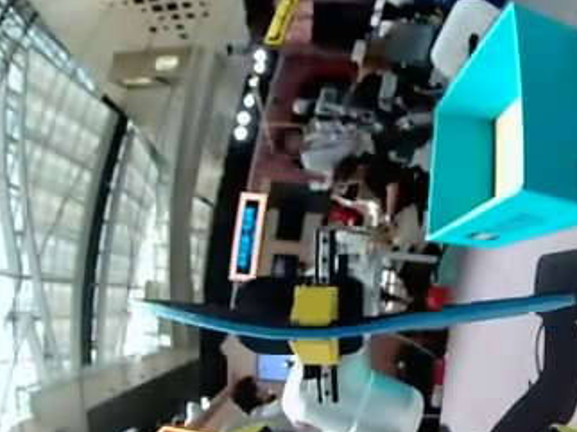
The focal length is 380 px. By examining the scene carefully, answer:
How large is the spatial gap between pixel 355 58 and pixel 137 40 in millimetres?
3772

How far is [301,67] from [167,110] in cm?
243.0

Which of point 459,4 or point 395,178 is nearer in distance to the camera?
point 459,4

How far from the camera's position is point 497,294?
628mm

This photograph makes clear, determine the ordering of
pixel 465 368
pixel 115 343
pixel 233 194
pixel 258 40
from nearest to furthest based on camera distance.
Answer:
pixel 465 368 → pixel 115 343 → pixel 258 40 → pixel 233 194

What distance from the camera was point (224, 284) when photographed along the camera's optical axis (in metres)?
7.44

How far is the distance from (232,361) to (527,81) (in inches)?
300.98

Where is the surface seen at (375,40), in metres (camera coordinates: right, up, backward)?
(1.014, 2.500, -4.831)

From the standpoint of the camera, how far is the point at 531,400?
0.43 m

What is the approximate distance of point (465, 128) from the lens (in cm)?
73.6

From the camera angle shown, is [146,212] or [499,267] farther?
[146,212]

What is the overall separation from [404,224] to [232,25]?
5.01m

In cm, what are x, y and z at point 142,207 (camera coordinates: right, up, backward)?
(-265.2, 26.4, -647.0)

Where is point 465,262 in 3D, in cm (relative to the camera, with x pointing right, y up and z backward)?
(41.7, -10.5, -82.1)

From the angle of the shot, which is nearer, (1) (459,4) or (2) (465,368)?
(2) (465,368)

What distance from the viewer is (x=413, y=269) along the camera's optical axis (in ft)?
9.22

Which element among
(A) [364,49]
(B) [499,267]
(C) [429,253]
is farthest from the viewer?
(A) [364,49]

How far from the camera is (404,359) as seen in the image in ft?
7.94

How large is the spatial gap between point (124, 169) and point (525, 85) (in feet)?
21.97

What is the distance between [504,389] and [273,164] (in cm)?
683.4

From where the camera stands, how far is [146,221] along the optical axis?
6.51 meters

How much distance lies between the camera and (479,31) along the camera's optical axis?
1.09m

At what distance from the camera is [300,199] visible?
23.375 feet
